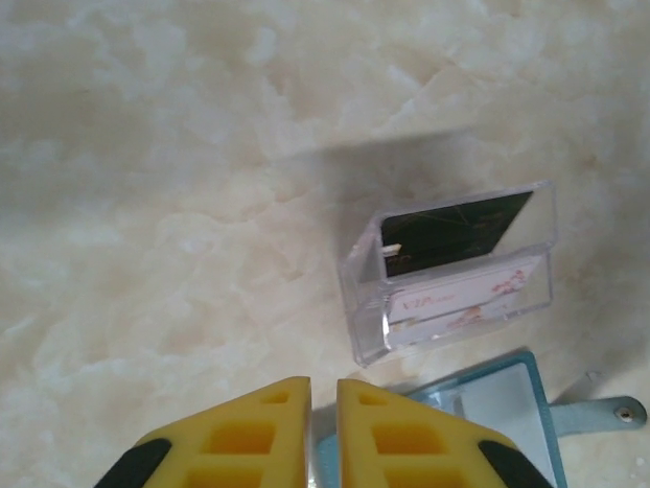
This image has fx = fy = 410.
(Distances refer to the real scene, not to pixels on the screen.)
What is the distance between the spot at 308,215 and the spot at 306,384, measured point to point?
It comes to 6.4 inches.
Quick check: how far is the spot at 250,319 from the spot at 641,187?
Looks like 12.1 inches.
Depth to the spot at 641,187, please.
Around 12.3 inches.
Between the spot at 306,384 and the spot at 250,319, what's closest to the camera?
That would be the spot at 306,384.
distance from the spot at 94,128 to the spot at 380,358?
Roughly 8.0 inches.
